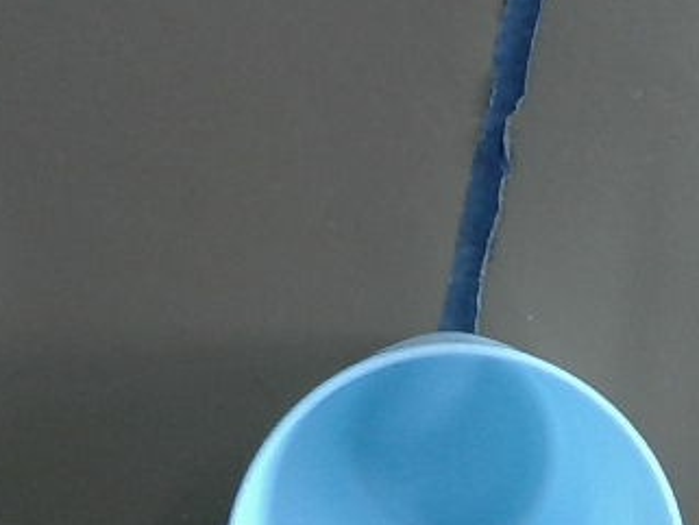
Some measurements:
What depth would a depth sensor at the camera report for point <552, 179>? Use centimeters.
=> I'd say 24.8 centimeters.
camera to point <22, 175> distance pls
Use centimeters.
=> It's 26.0 centimeters away.
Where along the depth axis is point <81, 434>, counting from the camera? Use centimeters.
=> Its depth is about 26.3 centimeters.
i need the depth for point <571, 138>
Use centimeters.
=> Looks like 24.6 centimeters.
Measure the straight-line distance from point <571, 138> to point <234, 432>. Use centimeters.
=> It's about 11.2 centimeters.
